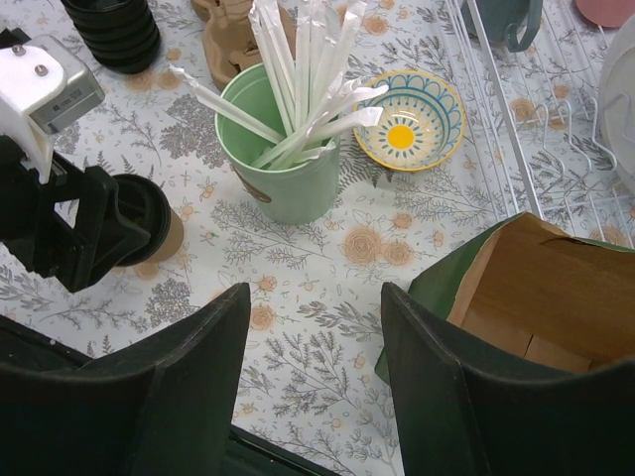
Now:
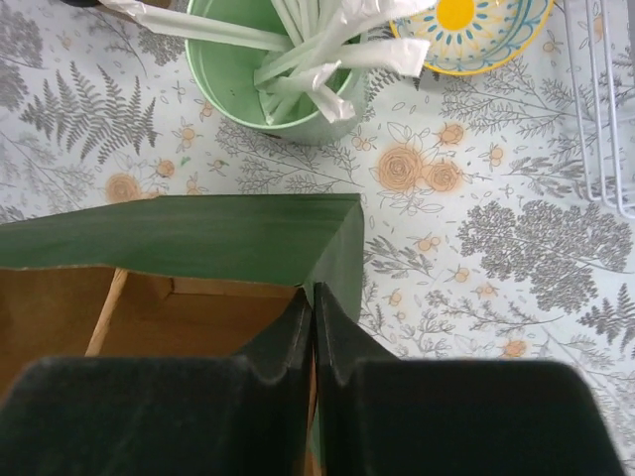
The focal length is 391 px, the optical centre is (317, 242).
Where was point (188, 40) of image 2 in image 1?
[217, 113]
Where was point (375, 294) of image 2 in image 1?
[341, 356]
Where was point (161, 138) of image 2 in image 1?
hidden
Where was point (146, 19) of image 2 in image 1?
[196, 91]
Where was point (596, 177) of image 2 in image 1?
hidden
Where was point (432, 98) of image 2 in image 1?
[386, 194]
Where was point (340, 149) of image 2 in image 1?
[314, 228]
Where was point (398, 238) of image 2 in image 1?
[361, 304]
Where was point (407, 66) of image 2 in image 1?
[369, 121]
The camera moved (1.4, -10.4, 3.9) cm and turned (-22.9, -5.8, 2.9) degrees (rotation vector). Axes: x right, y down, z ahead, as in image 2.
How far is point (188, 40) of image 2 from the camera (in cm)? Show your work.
In image 1: (217, 113)
Lens distortion: small
Without the rotation = (217, 113) rotated by (22.9, 5.8, -2.9) degrees = (227, -87)
Parallax in y = -87 - 40 = -127 px
Pixels from centre = -87 - 242 = -329 px
Depth = (focal length * move down - pixels from centre * move ahead) / parallax = (391 * (-10.4) - (-329) * 3.9) / (-127) = (-4066.4 - (-1283.1)) / (-127) = -2783.3 / (-127) = 21.9 cm
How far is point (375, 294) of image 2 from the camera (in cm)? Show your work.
In image 1: (341, 356)
Lens distortion: small
Without the rotation = (341, 356) rotated by (22.9, 5.8, -2.9) degrees = (382, 194)
Parallax in y = 194 - 294 = -100 px
Pixels from centre = 194 - 242 = -48 px
Depth = (focal length * move down - pixels from centre * move ahead) / parallax = (391 * (-10.4) - (-48) * 3.9) / (-100) = (-4066.4 - (-187.2)) / (-100) = -3879.2 / (-100) = 38.8 cm
